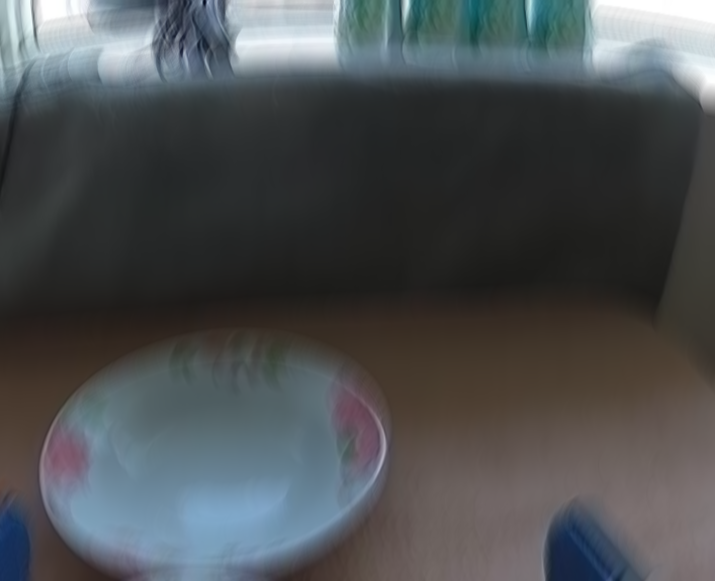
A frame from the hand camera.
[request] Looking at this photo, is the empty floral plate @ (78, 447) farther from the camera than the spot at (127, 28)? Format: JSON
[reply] {"answer": false}
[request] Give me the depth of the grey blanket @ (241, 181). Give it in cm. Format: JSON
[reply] {"answer_cm": 39.3}
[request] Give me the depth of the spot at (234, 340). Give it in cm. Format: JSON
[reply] {"answer_cm": 42.2}
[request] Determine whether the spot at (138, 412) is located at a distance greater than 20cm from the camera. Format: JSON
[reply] {"answer": true}
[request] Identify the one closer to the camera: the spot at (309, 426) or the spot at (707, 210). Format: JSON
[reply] {"answer": "spot at (309, 426)"}
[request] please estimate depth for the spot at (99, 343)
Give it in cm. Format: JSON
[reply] {"answer_cm": 41.8}
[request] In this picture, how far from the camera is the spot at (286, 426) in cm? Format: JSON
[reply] {"answer_cm": 34.5}
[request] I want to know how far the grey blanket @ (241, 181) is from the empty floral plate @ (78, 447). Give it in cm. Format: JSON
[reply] {"answer_cm": 19.4}
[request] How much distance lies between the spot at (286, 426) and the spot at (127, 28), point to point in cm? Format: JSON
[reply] {"answer_cm": 96.2}
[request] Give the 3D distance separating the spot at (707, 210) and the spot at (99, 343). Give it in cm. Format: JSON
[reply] {"answer_cm": 48.5}
